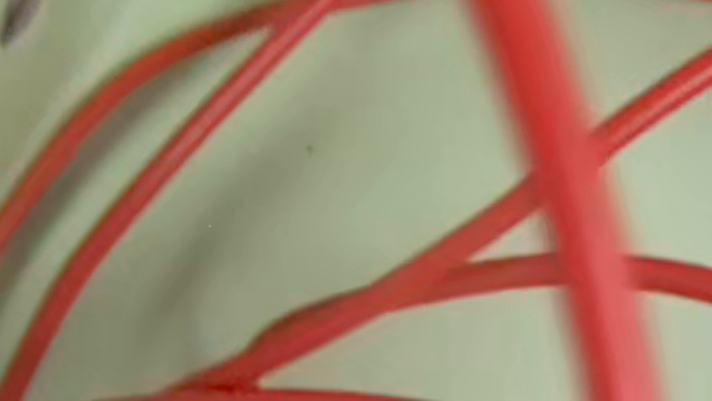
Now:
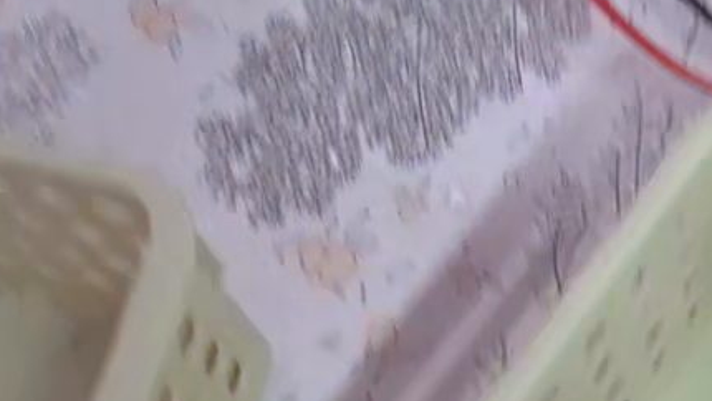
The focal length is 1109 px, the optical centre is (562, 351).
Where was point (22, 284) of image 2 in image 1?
out of view
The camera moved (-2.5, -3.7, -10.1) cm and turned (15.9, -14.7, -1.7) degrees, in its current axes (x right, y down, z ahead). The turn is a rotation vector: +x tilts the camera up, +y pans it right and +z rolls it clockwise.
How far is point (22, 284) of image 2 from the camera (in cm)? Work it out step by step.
Same point in image 1: out of view, so can't triangulate
Estimated depth: about 30.4 cm
